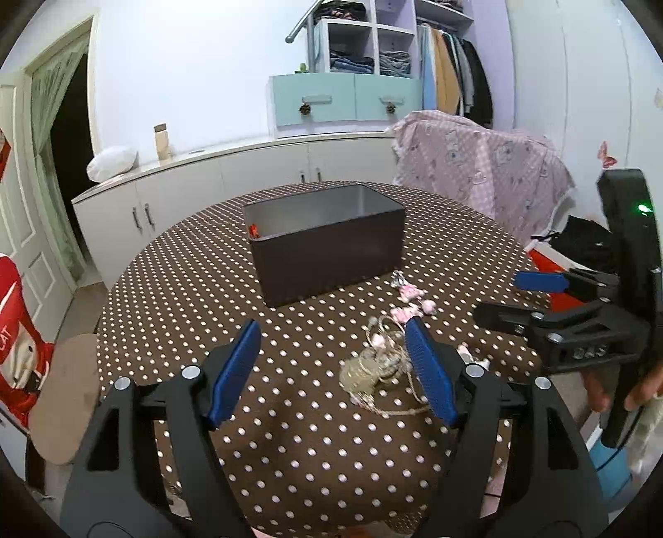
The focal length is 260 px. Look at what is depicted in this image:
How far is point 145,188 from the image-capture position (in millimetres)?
810

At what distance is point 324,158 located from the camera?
3.299 ft

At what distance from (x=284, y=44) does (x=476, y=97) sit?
1.09 metres

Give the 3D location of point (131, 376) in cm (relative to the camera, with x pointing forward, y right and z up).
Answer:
(13.9, -16.1, -9.6)

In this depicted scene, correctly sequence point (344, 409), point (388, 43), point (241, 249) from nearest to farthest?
point (344, 409)
point (241, 249)
point (388, 43)

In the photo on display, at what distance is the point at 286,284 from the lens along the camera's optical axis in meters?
0.21

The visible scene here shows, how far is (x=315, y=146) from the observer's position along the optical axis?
38.15 inches

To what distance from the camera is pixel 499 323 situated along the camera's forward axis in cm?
12.6

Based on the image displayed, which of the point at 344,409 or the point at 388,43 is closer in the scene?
the point at 344,409

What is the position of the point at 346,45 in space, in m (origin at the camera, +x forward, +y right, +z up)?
(1.100, 0.077, 1.206)

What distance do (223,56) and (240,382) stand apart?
153.0cm

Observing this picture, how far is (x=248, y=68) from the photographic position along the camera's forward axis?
41.44 inches

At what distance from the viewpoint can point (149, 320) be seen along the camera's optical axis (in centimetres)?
19.6

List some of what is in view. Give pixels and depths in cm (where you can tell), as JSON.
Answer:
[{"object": "tangled necklace", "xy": [379, 366]}, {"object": "dotted worktop", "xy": [290, 447], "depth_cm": 11.2}]

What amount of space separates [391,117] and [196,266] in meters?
1.14

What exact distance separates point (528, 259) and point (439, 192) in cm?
78.0

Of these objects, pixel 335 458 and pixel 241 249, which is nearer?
pixel 335 458

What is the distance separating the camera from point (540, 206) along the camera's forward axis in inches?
32.99
